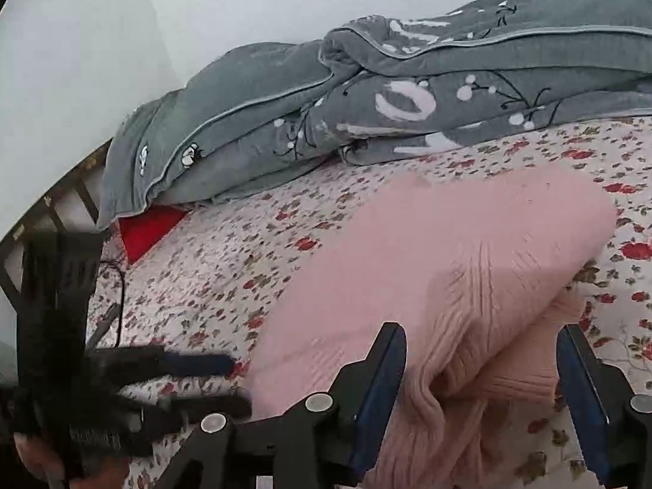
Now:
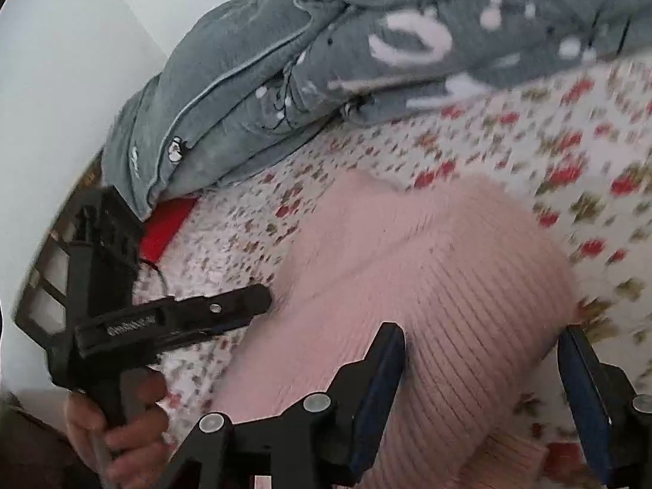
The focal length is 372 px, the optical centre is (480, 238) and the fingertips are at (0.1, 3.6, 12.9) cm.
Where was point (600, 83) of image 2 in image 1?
[533, 142]
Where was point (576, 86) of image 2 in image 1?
[516, 144]
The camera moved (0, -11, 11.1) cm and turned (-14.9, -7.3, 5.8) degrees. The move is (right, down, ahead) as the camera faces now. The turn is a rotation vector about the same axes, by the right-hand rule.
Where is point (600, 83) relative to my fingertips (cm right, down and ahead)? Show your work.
Match in image 1: (533, 142)
Lens distortion: too large to triangulate
Depth ≈ 29.5 cm
Right of the camera ≈ 10.5 cm
Down from the camera ≈ -13.6 cm
Offset = (right, down, depth) − fingertips = (10.5, -13.6, 29.5) − (0.1, 3.6, 12.9) = (10.4, -17.2, 16.6) cm
Between the fingers? no
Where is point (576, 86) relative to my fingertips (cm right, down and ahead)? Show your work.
Match in image 1: (516, 144)
Lens distortion: too large to triangulate
Depth ≈ 30.8 cm
Right of the camera ≈ 8.6 cm
Down from the camera ≈ -13.7 cm
Offset = (right, down, depth) − fingertips = (8.6, -13.7, 30.8) − (0.1, 3.6, 12.9) = (8.5, -17.3, 17.9) cm
Between the fingers? no
